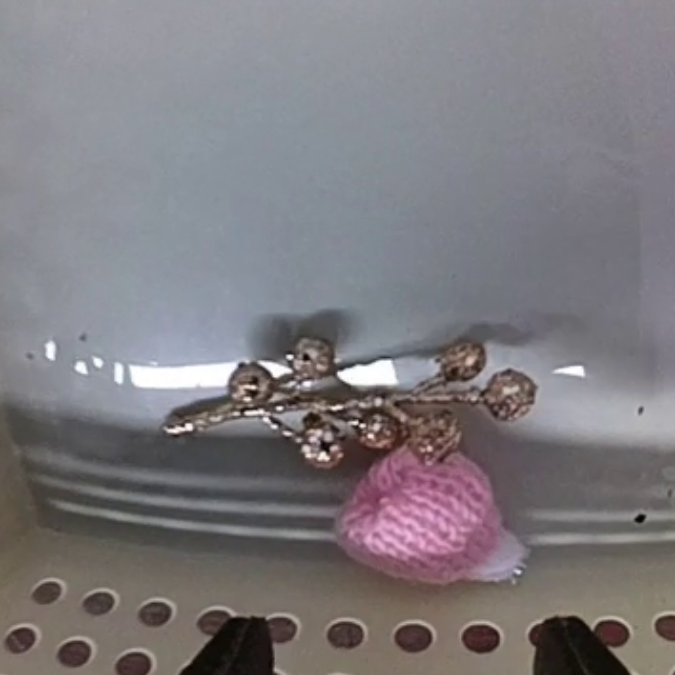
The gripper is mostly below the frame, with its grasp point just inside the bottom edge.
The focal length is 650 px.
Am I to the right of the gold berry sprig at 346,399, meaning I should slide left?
Yes.
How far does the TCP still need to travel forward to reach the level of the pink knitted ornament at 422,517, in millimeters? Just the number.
28
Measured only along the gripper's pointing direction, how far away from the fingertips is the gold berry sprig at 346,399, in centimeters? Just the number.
4.4
